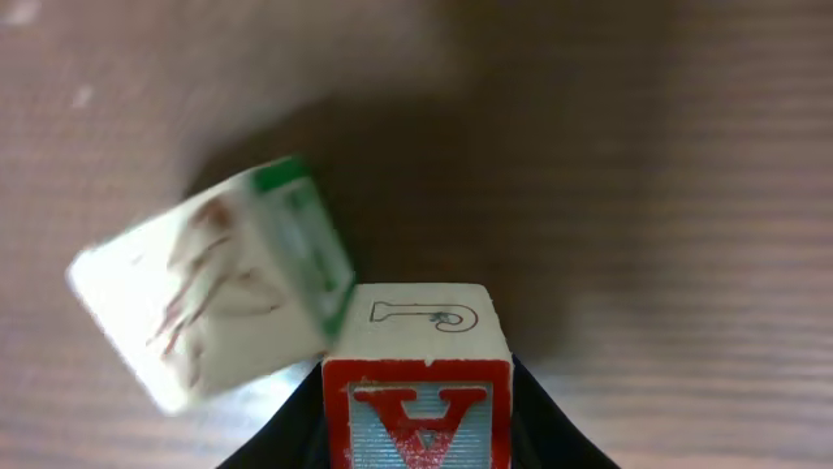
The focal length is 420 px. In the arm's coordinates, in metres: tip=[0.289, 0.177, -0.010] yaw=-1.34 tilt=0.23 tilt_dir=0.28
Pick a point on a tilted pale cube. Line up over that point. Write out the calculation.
Tilted pale cube: at (223, 293)
Spot straight below the gripper: (411, 387)
Offset right in the image: about -0.029 m
Offset up in the image: about 0.031 m
Image right, in the arm's axes = (cos(yaw), sin(yaw)) = (cos(-1.34), sin(-1.34)) = (0.229, -0.973)
Image up, in the arm's axes = (-sin(yaw), cos(yaw)) = (0.973, 0.229)
Move = offset right * image right + offset up * image up = -0.029 * (0.229, -0.973) + 0.031 * (0.973, 0.229) = (0.024, 0.035) m
Target = tip + move = (0.289, 0.177) + (0.024, 0.035) = (0.313, 0.212) m
Distance to move = sqrt(0.024^2 + 0.035^2) = 0.042 m
Lined up before the move (within 0.02 m)? 0.042 >= 0.02, so no
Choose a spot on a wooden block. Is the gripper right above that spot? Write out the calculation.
Wooden block: at (417, 379)
Spot straight below the gripper: (411, 387)
Offset right in the image: about 0.001 m
Offset up in the image: about 0.017 m
Image right, in the arm's axes = (cos(yaw), sin(yaw)) = (cos(-1.34), sin(-1.34)) = (0.229, -0.973)
Image up, in the arm's axes = (-sin(yaw), cos(yaw)) = (0.973, 0.229)
Move = offset right * image right + offset up * image up = 0.001 * (0.229, -0.973) + 0.017 * (0.973, 0.229) = (0.017, 0.003) m
Target = tip + move = (0.289, 0.177) + (0.017, 0.003) = (0.306, 0.180) m
Distance to move = sqrt(0.017^2 + 0.003^2) = 0.017 m
Lined up (within 0.02 m)? 0.017 < 0.02, so yes
